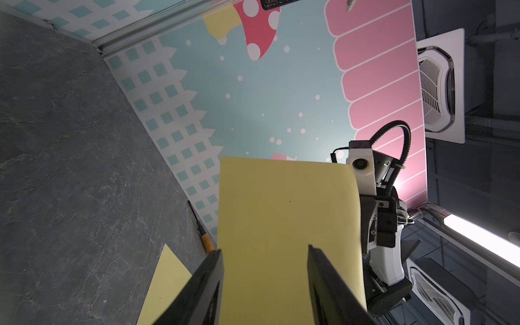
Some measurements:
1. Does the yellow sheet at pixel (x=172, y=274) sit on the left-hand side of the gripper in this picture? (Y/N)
Y.
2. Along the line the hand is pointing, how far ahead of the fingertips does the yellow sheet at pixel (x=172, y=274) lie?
159 mm.
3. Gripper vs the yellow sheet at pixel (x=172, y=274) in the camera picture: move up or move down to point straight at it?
Down.
